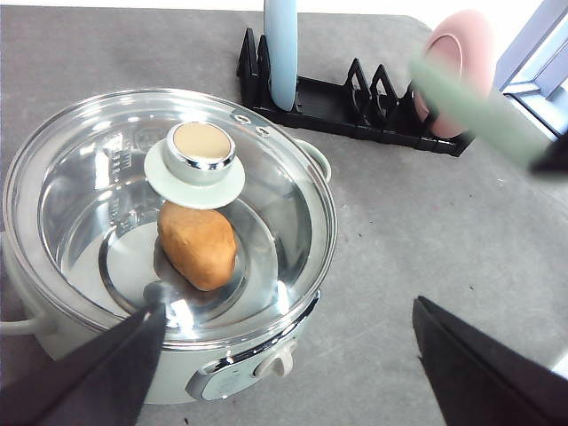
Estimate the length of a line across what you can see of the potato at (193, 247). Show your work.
Real size: about 6.6 cm
Edge pixels: (162, 241), (234, 255)
Apparent size = sqrt((234 - 162)^2 + (255 - 241)^2) = 73 px
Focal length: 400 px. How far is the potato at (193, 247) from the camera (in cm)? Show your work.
Distance = focal length * real size / apparent size = 400 * 6.6 / 73 = 36.2 cm
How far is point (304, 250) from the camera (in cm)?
35.7
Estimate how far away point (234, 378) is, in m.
0.296
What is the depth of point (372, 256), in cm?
52.9
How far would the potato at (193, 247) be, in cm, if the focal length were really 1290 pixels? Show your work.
Distance = focal length * real size / apparent size = 1290 * 6.6 / 73 = 116.6 cm
